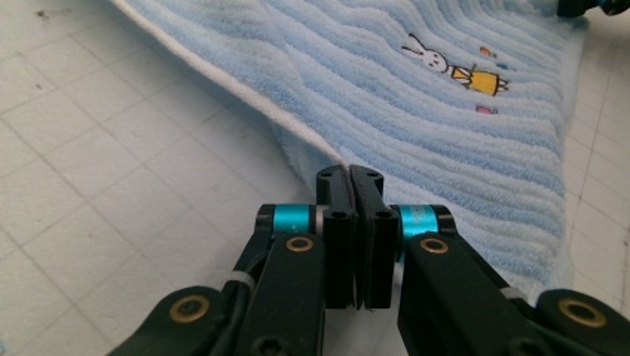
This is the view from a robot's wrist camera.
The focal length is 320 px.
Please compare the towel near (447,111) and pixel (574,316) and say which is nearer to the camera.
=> Pixel (574,316).
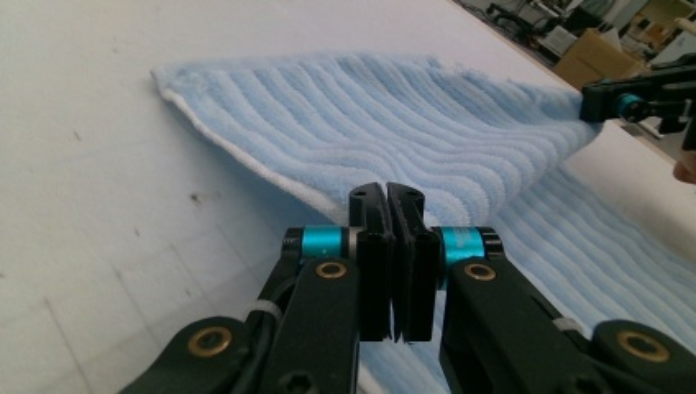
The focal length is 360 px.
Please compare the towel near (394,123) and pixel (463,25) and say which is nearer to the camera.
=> The towel near (394,123).
